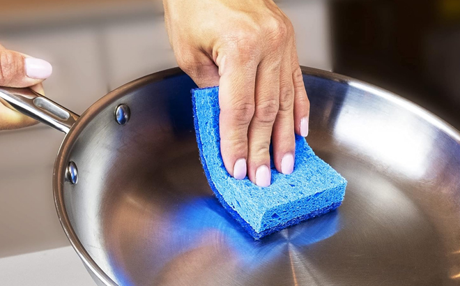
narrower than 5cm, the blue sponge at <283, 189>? no
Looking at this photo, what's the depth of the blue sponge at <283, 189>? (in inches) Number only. 20.4
